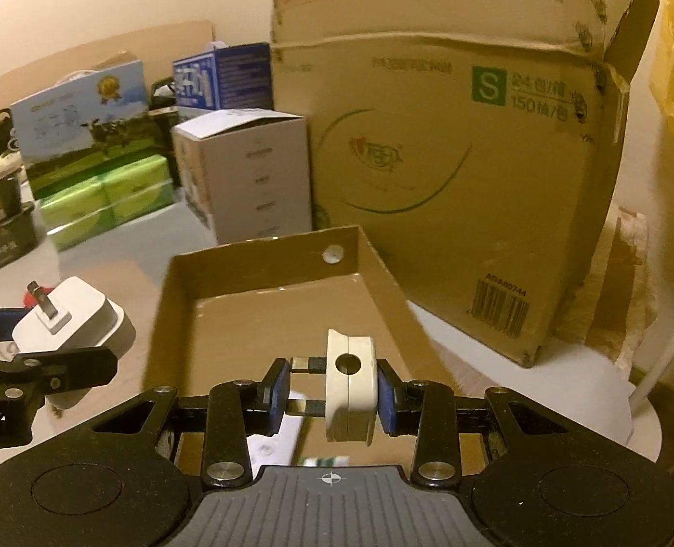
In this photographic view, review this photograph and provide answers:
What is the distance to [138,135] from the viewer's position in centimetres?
58.4

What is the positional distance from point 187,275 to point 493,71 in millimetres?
354

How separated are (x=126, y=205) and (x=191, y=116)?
0.671ft

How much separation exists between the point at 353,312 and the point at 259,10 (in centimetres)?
156.0

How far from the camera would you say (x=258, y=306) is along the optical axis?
38.7 cm

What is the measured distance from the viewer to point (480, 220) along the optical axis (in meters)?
0.282

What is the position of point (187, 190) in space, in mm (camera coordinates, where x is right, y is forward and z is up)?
(-194, 435, 109)

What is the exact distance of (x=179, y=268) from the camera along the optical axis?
14.39 inches

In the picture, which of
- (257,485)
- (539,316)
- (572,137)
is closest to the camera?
(257,485)

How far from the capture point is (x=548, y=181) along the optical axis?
0.222 m

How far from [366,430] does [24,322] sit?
185 mm

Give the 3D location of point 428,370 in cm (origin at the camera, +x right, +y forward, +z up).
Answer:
(7.0, 26.5, -7.4)

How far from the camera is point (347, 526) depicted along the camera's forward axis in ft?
0.145

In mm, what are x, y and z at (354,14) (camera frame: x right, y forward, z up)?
(19, 283, 251)

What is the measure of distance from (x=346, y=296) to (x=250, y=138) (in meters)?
0.204

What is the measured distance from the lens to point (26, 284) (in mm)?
437

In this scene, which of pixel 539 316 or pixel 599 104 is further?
pixel 539 316

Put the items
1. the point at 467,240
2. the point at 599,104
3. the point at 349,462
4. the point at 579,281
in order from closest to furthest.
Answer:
the point at 599,104, the point at 349,462, the point at 467,240, the point at 579,281

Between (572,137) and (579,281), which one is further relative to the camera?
(579,281)

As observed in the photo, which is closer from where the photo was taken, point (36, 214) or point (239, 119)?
point (239, 119)

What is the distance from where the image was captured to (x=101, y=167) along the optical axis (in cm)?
56.2

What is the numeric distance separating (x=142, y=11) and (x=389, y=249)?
1.859 metres

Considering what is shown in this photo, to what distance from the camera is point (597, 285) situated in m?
0.397
